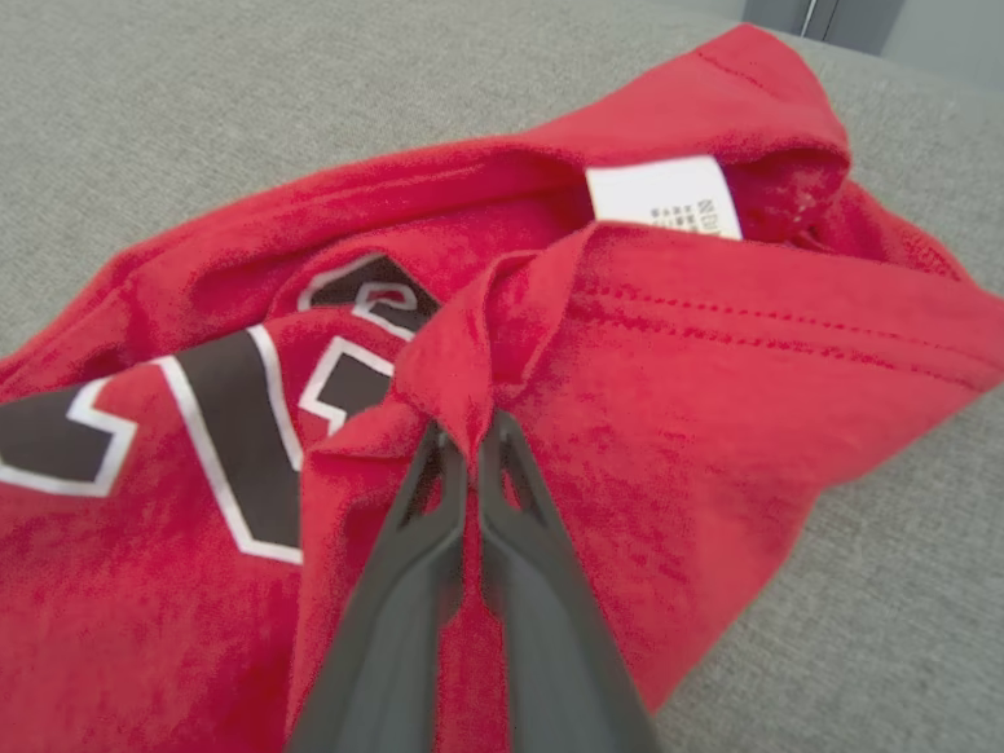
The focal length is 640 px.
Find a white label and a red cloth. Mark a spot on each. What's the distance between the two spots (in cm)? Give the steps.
White label: pixel (666, 197), depth ≈ 12.0 cm
Red cloth: pixel (720, 344), depth ≈ 11.8 cm
Difference in the image plane ≈ 2.9 cm
Depth difference = 12.0 − 11.8 = 0.2 cm
Straight-line distance = √(difference in the image plane² + depth difference²) = √(2.9² + 0.2²) = 2.9 cm
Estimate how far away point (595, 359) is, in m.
0.12
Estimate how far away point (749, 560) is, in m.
0.12
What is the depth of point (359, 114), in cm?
22.0
